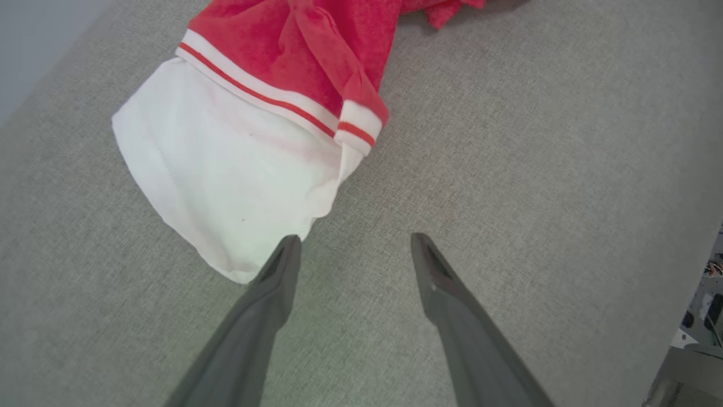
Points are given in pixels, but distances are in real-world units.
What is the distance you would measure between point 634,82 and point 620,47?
0.03 meters

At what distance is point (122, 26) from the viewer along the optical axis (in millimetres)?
190

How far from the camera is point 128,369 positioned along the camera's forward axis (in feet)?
0.48

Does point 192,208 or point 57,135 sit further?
point 57,135

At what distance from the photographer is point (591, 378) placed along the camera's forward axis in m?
0.16

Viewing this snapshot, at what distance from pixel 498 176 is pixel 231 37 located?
17.5 cm

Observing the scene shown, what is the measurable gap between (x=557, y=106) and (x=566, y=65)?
33mm

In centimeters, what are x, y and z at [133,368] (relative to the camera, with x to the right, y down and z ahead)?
(-12.5, 8.4, 14.5)

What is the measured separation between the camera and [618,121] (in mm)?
180

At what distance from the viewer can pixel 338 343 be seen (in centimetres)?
14.9

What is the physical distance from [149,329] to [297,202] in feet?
0.36

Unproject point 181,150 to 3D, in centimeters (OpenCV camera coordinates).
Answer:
(-9.5, -3.5, 14.4)

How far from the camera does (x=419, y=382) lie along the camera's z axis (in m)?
0.15

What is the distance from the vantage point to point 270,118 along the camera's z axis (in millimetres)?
149

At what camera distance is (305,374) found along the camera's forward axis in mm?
146

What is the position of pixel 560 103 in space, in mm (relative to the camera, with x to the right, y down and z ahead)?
(132, -74, 177)

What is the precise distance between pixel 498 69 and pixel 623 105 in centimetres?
9.5

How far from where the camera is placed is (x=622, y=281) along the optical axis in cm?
17.0

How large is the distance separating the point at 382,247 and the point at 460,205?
0.05m
